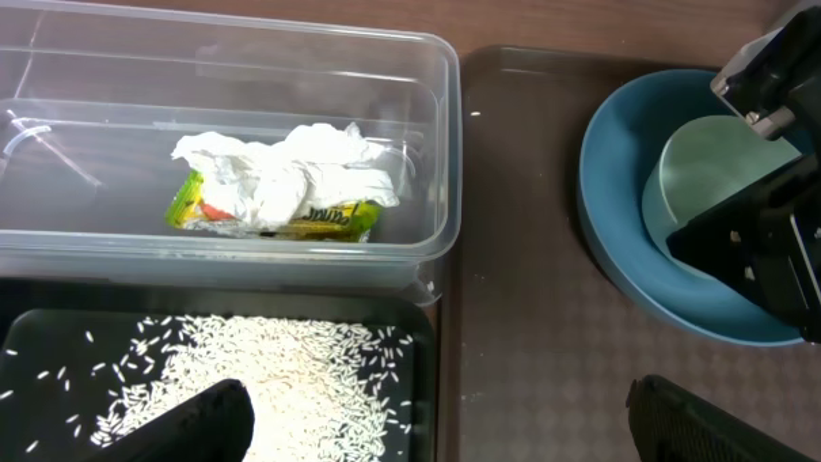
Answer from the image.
[request] How far does the hand need to go straight ahead to be even with the pale-green bowl seen at (713, 171)? Answer in a sentence.
[reply] Projected onto the approach axis, the distance from the fingertips to the pale-green bowl seen at (713, 171) comes to 0.24 metres.
[request] Which is more near to the fingers, the rice seen at (272, 381) or the dark-blue plate seen at (618, 204)? Answer in a sentence.
[reply] In the comparison of the rice seen at (272, 381) and the dark-blue plate seen at (618, 204), the gripper's nearest is the rice.
[request] Looking at this frame, should the TCP go left to align with the pale-green bowl seen at (713, 171)?
[reply] No
[request] In gripper-forward terms, how far away is the black tray seen at (54, 339) from the tips? Answer in a sentence.
[reply] The approach-axis offset between the TCP and the black tray seen at (54, 339) is 0.14 metres.
